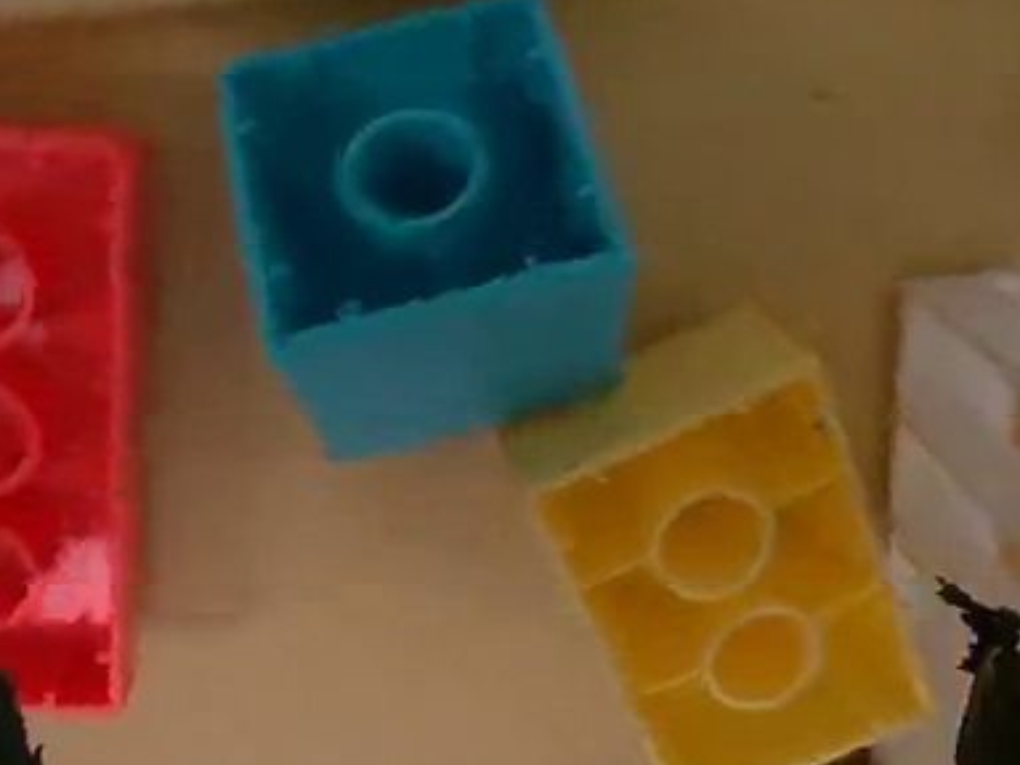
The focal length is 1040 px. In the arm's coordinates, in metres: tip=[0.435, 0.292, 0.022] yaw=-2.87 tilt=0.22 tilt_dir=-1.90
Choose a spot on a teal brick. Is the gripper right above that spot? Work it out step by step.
Teal brick: at (418, 314)
Going straight down, the gripper lands at: (455, 527)
Error right in the image ≈ -0.006 m
Error up in the image ≈ 0.036 m
Image right, in the arm's axes = (cos(yaw), sin(yaw)) = (cos(-2.87), sin(-2.87)) = (-0.963, -0.268)
Image up, in the arm's axes = (-sin(yaw), cos(yaw)) = (0.268, -0.963)
Move = error right * image right + error up * image up = -0.006 * (-0.963, -0.268) + 0.036 * (0.268, -0.963) = (0.015, -0.033) m
New position = tip + move = (0.435, 0.292) + (0.015, -0.033) = (0.450, 0.259) m
Length of the move = sqrt(0.015^2 + (-0.033)^2) = 0.036 m
Lined up (within 0.02 m)? 0.036 >= 0.02, so no
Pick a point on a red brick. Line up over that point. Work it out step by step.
Red brick: at (41, 490)
Going straight down, the gripper lands at: (455, 527)
Error right in the image ≈ -0.046 m
Error up in the image ≈ 0.013 m
Image right, in the arm's axes = (cos(yaw), sin(yaw)) = (cos(-2.87), sin(-2.87)) = (-0.963, -0.268)
Image up, in the arm's axes = (-sin(yaw), cos(yaw)) = (0.268, -0.963)
Move = error right * image right + error up * image up = -0.046 * (-0.963, -0.268) + 0.013 * (0.268, -0.963) = (0.048, 0.000) m
New position = tip + move = (0.435, 0.292) + (0.048, 0.000) = (0.483, 0.292) m
Length of the move = sqrt(0.048^2 + 0.000^2) = 0.048 m
Lined up already (within 0.02 m)? 0.048 >= 0.02, so no
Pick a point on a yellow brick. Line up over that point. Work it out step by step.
Yellow brick: at (747, 606)
Going straight down, the gripper lands at: (455, 527)
Error right in the image ≈ 0.031 m
Error up in the image ≈ 0.000 m
Image right, in the arm's axes = (cos(yaw), sin(yaw)) = (cos(-2.87), sin(-2.87)) = (-0.963, -0.268)
Image up, in the arm's axes = (-sin(yaw), cos(yaw)) = (0.268, -0.963)
Move = error right * image right + error up * image up = 0.031 * (-0.963, -0.268) + 0.000 * (0.268, -0.963) = (-0.030, -0.008) m
New position = tip + move = (0.435, 0.292) + (-0.030, -0.008) = (0.405, 0.284) m
Length of the move = sqrt((-0.030)^2 + (-0.008)^2) = 0.031 m
Lined up already (within 0.02 m)? 0.031 >= 0.02, so no
